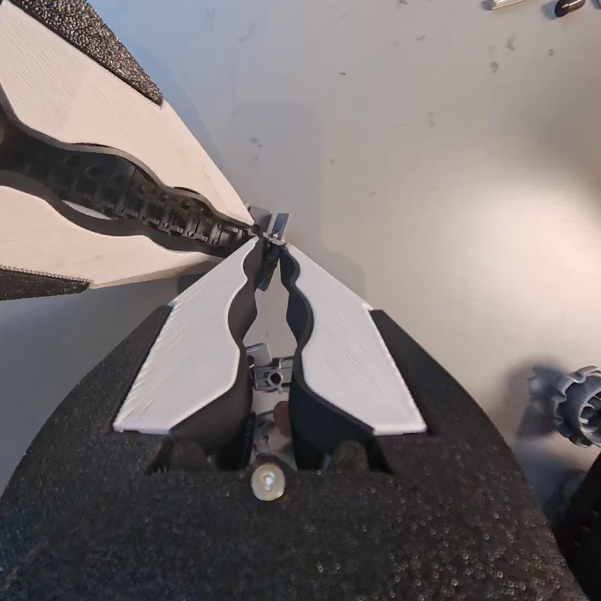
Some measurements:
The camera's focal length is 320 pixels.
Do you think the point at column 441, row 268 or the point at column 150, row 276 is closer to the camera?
Should be the point at column 150, row 276.
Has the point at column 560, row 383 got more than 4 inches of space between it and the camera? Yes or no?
Yes.
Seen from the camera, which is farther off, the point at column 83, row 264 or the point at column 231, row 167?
The point at column 231, row 167, it's more distant.
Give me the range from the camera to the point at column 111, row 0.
Maybe 5.3 inches.
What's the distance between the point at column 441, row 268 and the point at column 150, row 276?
Just about 5.4 inches.
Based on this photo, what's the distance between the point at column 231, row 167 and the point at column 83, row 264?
That's roughly 3.3 inches.
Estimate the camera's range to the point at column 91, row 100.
About 3.2 inches.
